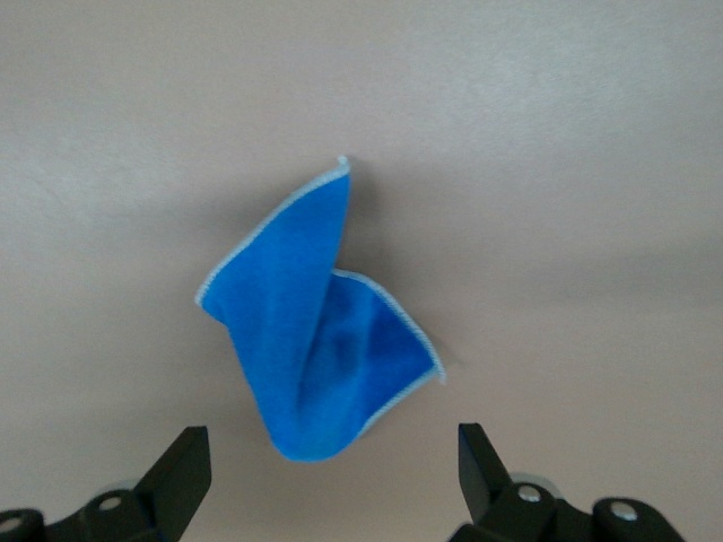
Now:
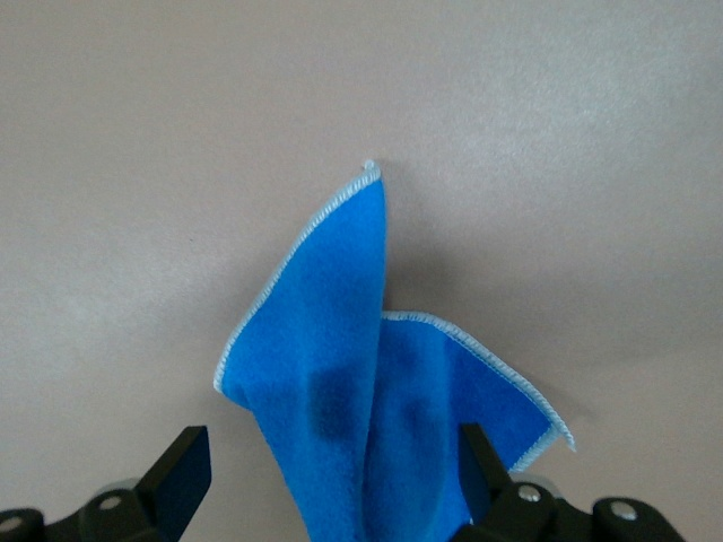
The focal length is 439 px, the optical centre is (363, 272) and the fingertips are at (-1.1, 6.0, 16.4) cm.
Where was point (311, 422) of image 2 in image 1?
[271, 338]
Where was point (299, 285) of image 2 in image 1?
[276, 242]
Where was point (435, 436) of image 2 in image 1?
[353, 360]
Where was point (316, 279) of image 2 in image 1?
[290, 241]
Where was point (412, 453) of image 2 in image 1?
[336, 369]
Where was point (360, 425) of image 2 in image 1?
[304, 345]
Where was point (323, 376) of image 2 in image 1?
[284, 310]
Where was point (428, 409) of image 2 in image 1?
[352, 342]
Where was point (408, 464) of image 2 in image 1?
[331, 376]
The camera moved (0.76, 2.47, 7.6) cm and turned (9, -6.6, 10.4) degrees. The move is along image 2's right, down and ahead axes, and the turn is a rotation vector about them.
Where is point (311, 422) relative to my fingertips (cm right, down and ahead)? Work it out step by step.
Same point in image 1: (271, 338)
Lens distortion: small
Corrected for the turn = (271, 338) rotated by (-9, 6.6, -10.4) degrees = (340, 420)
Disparity in x = 340 − 311 = 29 px
Pixels from centre = 340 − 363 = -23 px
Depth = (focal length × move right − pixels from centre × move ahead) ÷ disparity = (439 × 0.76 − (-23) × 7.6) ÷ 29 = (333.64 − (-174.8)) ÷ 29 = 508.44 ÷ 29 = 17.5 cm
Right of the camera = (x − centre x) × depth ÷ focal length = (311 − 363) × 17.5 ÷ 439 = -2.1 cm
Down from the camera = (y − centre y) × depth ÷ focal length = (422 − 272) × 17.5 ÷ 439 = 6.0 cm
From the fingertips = (right, down, depth) − fingertips = (-2.1, 6.0, 17.5) − (-1.1, 6.0, 16.4) = (-1.0, 0.0, 1.1) cm
Between the fingers? maybe
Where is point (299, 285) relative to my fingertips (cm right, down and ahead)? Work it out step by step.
Same point in image 1: (276, 242)
Lens distortion: small
Corrected for the turn = (276, 242) rotated by (-9, 6.6, -10.4) degrees = (329, 322)
Disparity in y = 322 − 285 = 37 px
Pixels from centre = 322 − 272 = 50 px
Depth = (focal length × move down − pixels from centre × move ahead) ÷ disparity = (439 × 2.47 − 50 × 7.6) ÷ 37 = (1084.33 − 380) ÷ 37 = 704.33 ÷ 37 = 19.0 cm
Right of the camera = (x − centre x) × depth ÷ focal length = (299 − 363) × 19.0 ÷ 439 = -2.8 cm
Down from the camera = (y − centre y) × depth ÷ focal length = (285 − 272) × 19.0 ÷ 439 = 0.6 cm
From the fingertips = (right, down, depth) − fingertips = (-2.8, 0.6, 19.0) − (-1.1, 6.0, 16.4) = (-1.7, -5.4, 2.6) cm
Between the fingers? no
